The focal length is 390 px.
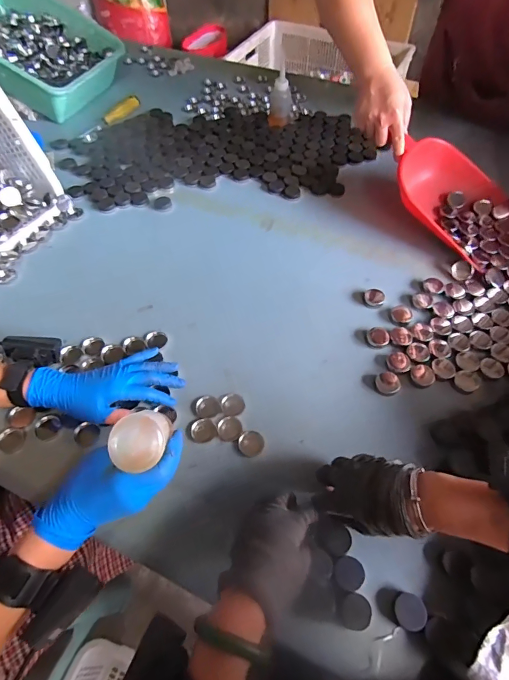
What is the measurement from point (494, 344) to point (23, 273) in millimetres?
815

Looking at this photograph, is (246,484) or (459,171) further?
(459,171)

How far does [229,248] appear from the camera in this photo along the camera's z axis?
73.0cm

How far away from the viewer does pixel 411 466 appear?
416 millimetres

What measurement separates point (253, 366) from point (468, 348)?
13.19 inches

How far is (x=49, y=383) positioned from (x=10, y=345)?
8.4 cm

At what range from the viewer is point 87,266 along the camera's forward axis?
2.356 feet

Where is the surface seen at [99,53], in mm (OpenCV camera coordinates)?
(-407, -751, 1029)

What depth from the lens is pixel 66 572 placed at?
1.284ft

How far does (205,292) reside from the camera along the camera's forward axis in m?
0.67

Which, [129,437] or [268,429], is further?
[268,429]

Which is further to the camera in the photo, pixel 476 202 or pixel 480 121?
pixel 480 121

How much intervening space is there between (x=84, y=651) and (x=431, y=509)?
86.3 centimetres

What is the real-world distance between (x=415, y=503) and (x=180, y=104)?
1.06 meters

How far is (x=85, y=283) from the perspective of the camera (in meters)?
0.69

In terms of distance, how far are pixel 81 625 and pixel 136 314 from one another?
2.290 ft

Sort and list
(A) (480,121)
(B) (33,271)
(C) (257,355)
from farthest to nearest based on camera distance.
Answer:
(A) (480,121)
(B) (33,271)
(C) (257,355)

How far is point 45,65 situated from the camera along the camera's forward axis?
1.00m

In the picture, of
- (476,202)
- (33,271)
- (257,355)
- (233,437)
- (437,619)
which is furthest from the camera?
(476,202)

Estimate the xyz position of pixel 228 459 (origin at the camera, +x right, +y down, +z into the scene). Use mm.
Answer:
(-34, 157, 514)

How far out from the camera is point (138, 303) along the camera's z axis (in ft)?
2.16

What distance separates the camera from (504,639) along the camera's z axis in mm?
378

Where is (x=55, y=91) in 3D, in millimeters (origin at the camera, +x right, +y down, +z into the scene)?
(-447, -557, 881)
